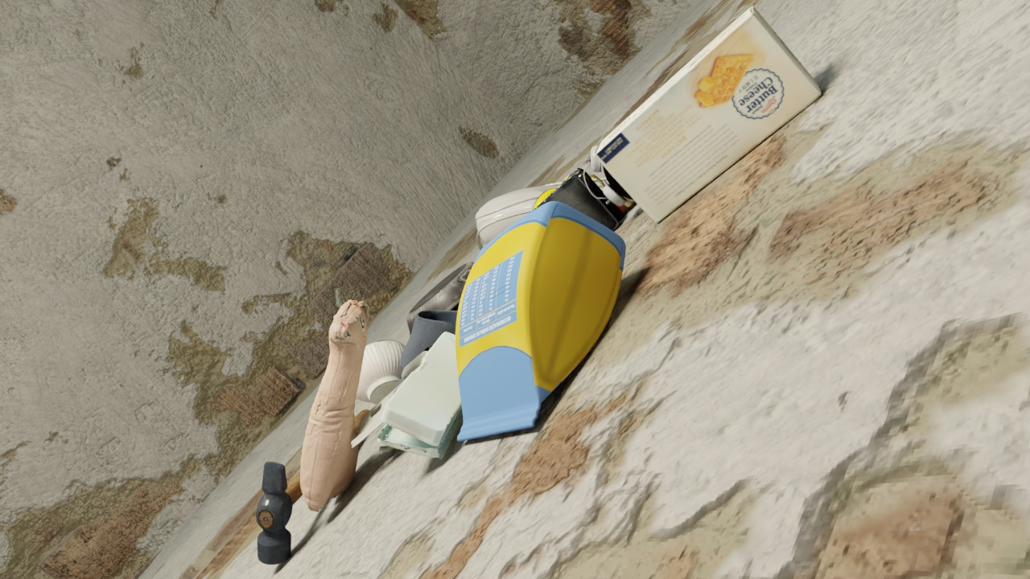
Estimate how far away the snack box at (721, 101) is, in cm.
76.1
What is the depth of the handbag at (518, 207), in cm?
114.7
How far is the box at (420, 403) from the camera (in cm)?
80.8
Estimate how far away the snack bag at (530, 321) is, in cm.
69.9
